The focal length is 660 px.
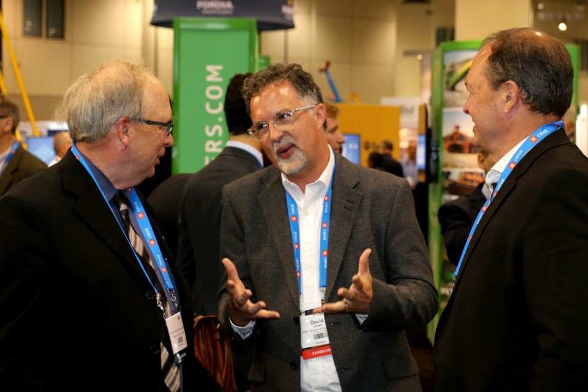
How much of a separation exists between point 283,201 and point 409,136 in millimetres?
13850

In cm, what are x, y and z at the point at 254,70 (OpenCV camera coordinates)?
(-29, -93, 489)

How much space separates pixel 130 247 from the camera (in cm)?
192

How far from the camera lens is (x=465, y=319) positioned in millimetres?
1750

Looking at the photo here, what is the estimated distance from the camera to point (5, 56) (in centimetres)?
1460

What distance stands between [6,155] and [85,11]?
11.7 metres

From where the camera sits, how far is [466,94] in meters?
5.66

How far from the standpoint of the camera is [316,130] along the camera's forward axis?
7.89 ft

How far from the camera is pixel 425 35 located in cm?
1984

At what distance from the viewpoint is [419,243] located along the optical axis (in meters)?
2.26

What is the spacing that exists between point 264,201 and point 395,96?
57.2 feet

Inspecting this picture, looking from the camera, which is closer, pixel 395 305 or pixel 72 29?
pixel 395 305

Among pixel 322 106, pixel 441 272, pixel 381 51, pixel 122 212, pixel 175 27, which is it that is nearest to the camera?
pixel 122 212

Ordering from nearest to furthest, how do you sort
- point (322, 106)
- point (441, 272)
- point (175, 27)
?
point (322, 106), point (175, 27), point (441, 272)

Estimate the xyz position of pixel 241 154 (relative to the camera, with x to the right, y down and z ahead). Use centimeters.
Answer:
(-27, -21, 335)

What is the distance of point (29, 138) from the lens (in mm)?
9508

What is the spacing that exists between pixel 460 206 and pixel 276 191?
2.03 m

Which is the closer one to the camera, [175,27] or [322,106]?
[322,106]

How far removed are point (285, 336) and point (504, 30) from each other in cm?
119

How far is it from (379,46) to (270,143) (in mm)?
17019

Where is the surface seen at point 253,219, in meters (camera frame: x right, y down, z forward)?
(-0.15, 0.08, 2.36)

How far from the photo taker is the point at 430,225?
6730mm

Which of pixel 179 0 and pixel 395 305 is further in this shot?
pixel 179 0
